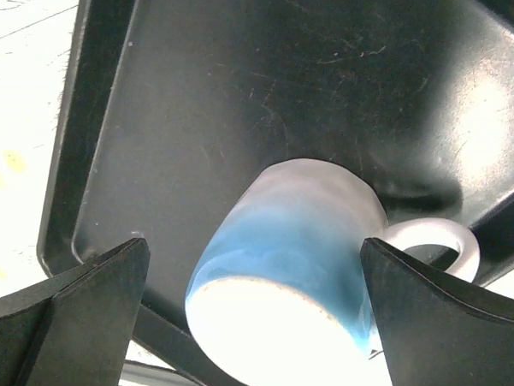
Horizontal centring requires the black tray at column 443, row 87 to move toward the left.
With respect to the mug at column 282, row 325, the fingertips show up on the left side of the frame.
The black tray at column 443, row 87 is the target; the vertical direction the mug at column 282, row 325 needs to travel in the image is up.
